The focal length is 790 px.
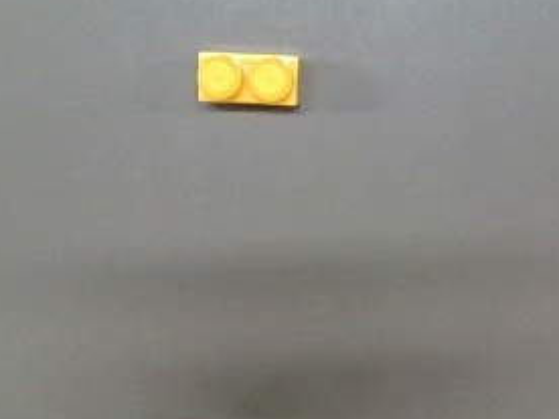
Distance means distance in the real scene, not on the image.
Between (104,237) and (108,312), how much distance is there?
0.179 ft

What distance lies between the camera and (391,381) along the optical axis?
0.564m

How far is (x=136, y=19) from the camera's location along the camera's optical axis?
1.765ft

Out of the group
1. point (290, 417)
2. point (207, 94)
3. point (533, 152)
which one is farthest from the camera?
point (290, 417)

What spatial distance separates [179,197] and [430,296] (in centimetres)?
19.0

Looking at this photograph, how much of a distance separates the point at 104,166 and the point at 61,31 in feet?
0.306

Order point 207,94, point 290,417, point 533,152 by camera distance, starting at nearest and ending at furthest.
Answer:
point 207,94, point 533,152, point 290,417

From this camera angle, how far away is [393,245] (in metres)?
0.549

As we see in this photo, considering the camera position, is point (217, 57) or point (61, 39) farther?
point (61, 39)

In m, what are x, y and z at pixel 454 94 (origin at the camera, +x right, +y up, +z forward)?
(0.119, 0.078, 0.530)

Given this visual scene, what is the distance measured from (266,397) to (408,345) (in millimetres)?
111

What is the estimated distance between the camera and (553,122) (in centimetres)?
52.8

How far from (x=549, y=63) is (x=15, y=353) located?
42.9 centimetres

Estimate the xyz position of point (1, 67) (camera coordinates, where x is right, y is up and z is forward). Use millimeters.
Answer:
(-185, 94, 548)

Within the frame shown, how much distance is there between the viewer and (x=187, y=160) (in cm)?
55.0

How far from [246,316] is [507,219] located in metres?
0.198

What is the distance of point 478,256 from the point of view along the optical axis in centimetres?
54.6

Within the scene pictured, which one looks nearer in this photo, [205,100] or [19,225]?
[205,100]

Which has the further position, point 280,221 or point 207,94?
point 280,221

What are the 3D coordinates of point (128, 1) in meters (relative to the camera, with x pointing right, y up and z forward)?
(-0.098, 0.137, 0.537)

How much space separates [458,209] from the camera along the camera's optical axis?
54.2 centimetres

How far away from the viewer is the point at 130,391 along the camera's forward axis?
1.899 ft

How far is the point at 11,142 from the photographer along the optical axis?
1.824 feet
